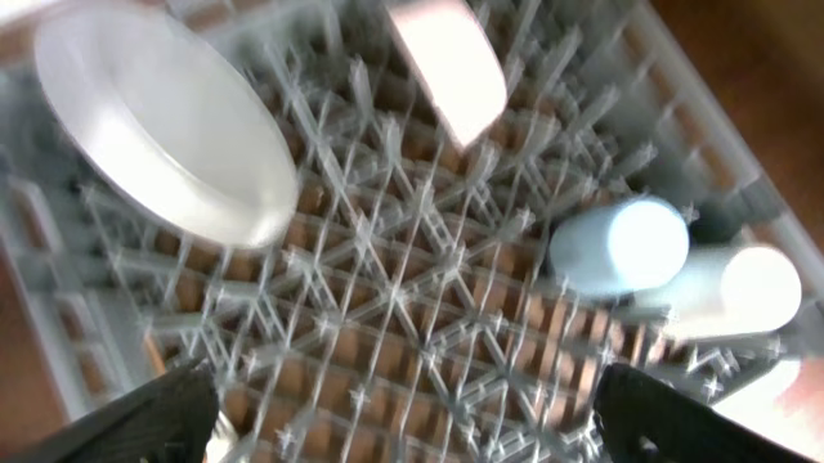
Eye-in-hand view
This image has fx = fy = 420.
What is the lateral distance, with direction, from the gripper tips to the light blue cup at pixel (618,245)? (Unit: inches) right by 5.5in
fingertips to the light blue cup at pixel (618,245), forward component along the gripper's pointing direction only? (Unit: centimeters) about 18.1cm
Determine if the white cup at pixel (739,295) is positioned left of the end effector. no
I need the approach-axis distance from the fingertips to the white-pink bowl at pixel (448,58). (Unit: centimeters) about 23.3cm
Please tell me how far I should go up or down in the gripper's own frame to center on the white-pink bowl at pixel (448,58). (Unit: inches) up by 2.4in
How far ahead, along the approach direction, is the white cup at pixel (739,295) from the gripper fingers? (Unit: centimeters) about 16.8cm
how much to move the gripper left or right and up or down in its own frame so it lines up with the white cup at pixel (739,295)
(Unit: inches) right by 8.8in, down by 3.4in
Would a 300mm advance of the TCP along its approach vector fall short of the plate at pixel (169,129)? no
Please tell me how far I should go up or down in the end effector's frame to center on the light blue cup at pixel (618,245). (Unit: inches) down by 2.1in
